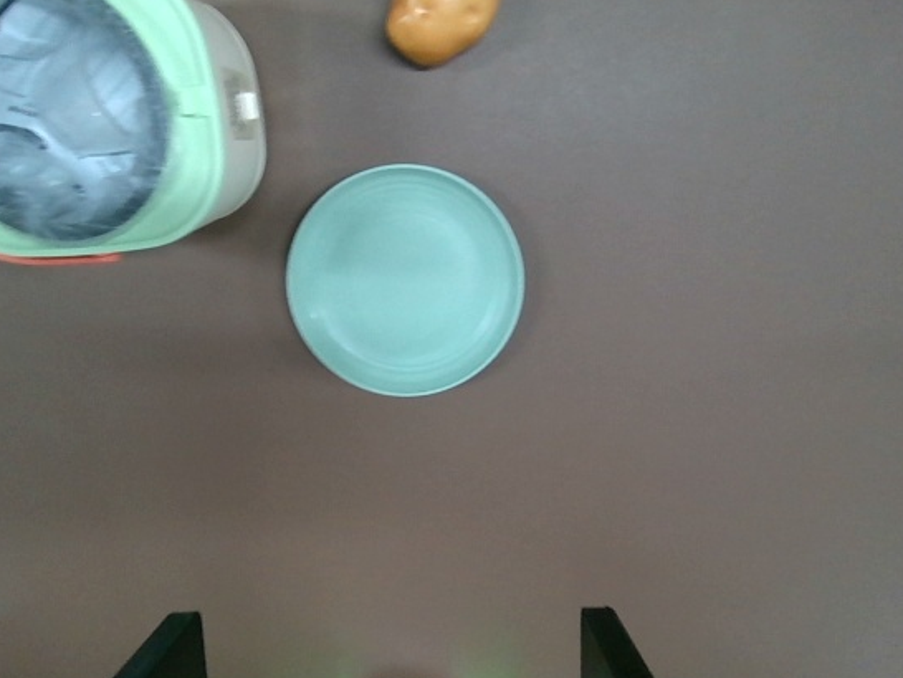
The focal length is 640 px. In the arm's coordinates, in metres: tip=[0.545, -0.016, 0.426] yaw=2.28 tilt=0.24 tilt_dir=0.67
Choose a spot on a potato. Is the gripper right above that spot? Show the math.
Potato: pixel (437, 22)
Going straight down, the gripper lands at: (433, 267)
Error right in the image ≈ 0.007 m
Error up in the image ≈ 0.181 m
Image right, in the arm's axes = (cos(yaw), sin(yaw)) = (cos(2.28), sin(2.28)) = (-0.651, 0.759)
Image up, in the arm's axes = (-sin(yaw), cos(yaw)) = (-0.759, -0.651)
Move = error right × image right + error up × image up = 0.007 × (-0.651, 0.759) + 0.181 × (-0.759, -0.651) = (-0.142, -0.113) m
Goal = tip + move = (0.545, -0.016) + (-0.142, -0.113) = (0.403, -0.129) m
Length of the move = √((-0.142)² + (-0.113)²) = 0.181 m
Lined up (within 0.02 m)? 0.181 ≥ 0.02, so no
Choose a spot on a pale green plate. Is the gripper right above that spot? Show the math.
Pale green plate: pixel (404, 283)
Going straight down, the gripper lands at: (433, 267)
Error right in the image ≈ -0.026 m
Error up in the image ≈ -0.013 m
Image right, in the arm's axes = (cos(yaw), sin(yaw)) = (cos(2.28), sin(2.28)) = (-0.651, 0.759)
Image up, in the arm's axes = (-sin(yaw), cos(yaw)) = (-0.759, -0.651)
Move = error right × image right + error up × image up = -0.026 × (-0.651, 0.759) + (-0.013) × (-0.759, -0.651) = (0.027, -0.011) m
Goal = tip + move = (0.545, -0.016) + (0.027, -0.011) = (0.572, -0.027) m
Length of the move = √(0.027² + (-0.011)²) = 0.029 m
Lined up (within 0.02 m)? 0.029 ≥ 0.02, so no
